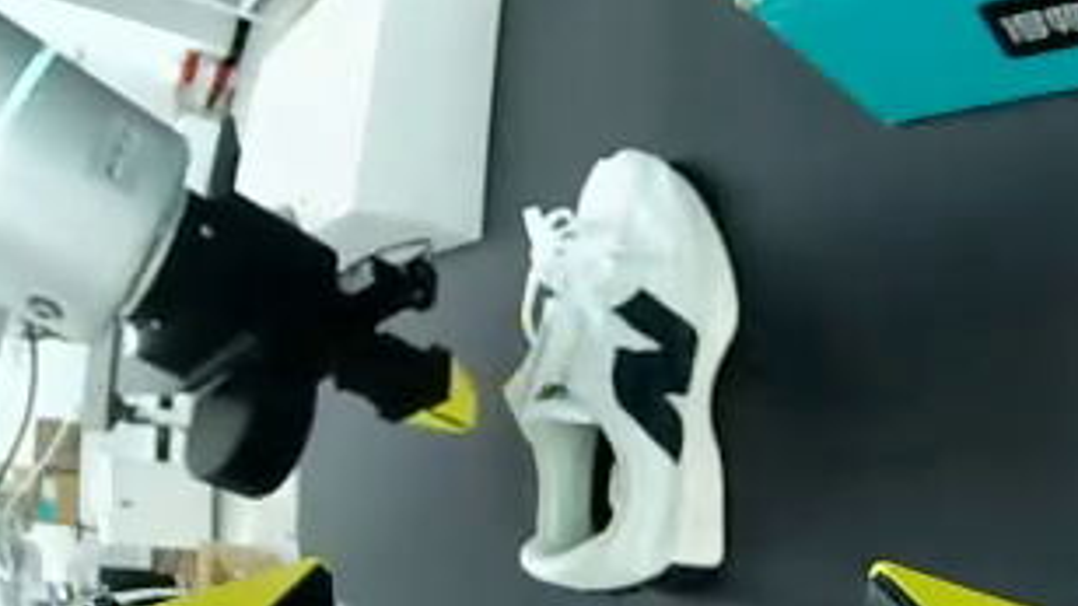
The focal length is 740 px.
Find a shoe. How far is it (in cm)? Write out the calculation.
Position in the image: (635, 292)
Endpoints: (606, 591), (634, 151)
Apparent span = √((634 − 606)² + (591 − 151)²) = 441 px
True span ≈ 28.5 cm
Distance = focal length × true span / apparent span = 740 × 28.5 / 441 = 47.8 cm
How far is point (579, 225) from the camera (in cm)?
48.2
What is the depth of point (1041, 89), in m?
0.338
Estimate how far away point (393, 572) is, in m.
0.729
